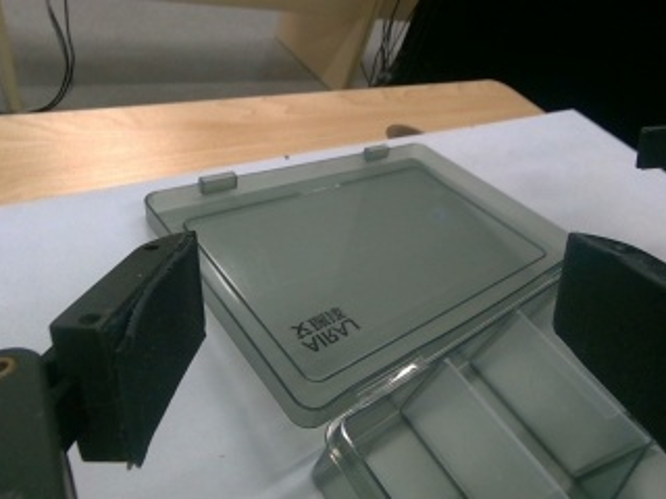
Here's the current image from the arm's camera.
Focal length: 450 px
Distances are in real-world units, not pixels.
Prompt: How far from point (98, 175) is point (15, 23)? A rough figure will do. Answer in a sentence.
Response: Point (98, 175) lies at a distance from point (15, 23) of about 1.84 m.

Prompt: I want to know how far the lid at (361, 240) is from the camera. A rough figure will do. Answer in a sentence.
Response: From the look of it, the lid at (361, 240) is 0.25 m from the camera.

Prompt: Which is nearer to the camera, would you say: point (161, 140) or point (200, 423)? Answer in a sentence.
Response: Of point (161, 140) and point (200, 423), the one in front from the camera's view is point (200, 423).

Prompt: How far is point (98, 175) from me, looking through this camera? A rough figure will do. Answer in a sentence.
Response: Looking through the camera, point (98, 175) is about 0.26 m away.

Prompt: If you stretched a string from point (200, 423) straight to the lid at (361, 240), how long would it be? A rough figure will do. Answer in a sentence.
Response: The distance separating point (200, 423) and the lid at (361, 240) is roughly 0.13 m.

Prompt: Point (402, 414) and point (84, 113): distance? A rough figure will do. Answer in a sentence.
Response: From point (402, 414) to point (84, 113) it is 0.27 m.

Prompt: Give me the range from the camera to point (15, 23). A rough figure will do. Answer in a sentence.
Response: Point (15, 23) sits 1.60 m from the camera.

